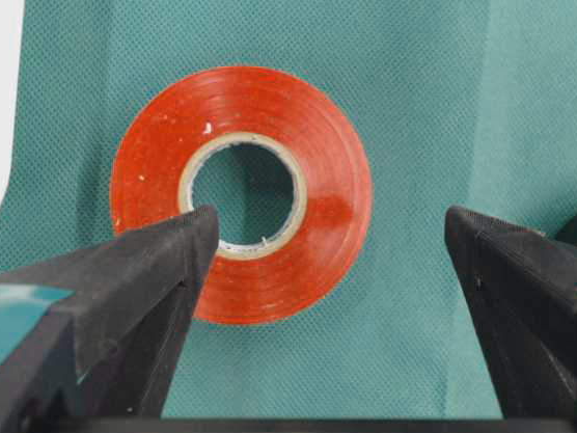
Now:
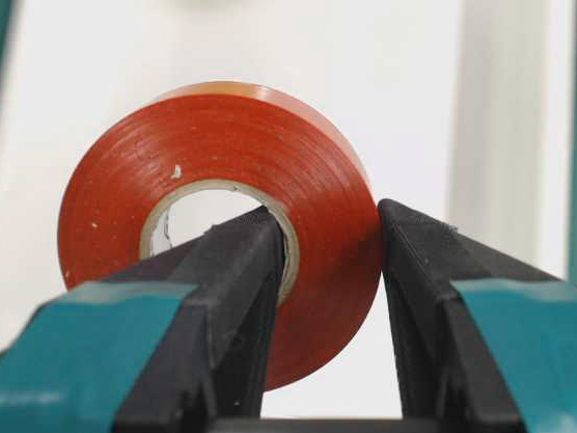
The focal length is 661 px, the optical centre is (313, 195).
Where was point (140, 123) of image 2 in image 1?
moved
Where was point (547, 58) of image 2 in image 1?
out of view
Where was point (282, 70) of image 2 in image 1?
out of view
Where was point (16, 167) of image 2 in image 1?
out of view
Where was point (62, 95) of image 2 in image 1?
out of view
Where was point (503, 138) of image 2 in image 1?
out of view
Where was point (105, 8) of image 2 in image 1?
out of view
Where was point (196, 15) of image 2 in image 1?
out of view
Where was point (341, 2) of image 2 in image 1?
out of view
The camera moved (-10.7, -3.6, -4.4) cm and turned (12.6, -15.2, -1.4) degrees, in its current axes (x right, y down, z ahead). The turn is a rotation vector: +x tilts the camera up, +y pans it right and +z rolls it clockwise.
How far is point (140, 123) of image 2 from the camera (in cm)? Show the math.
In image 1: it moved, so can't triangulate
Depth by eye ≈ 13.4 cm
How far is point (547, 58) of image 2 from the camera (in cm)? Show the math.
In image 1: out of view, so can't triangulate
Depth by eye ≈ 24.3 cm
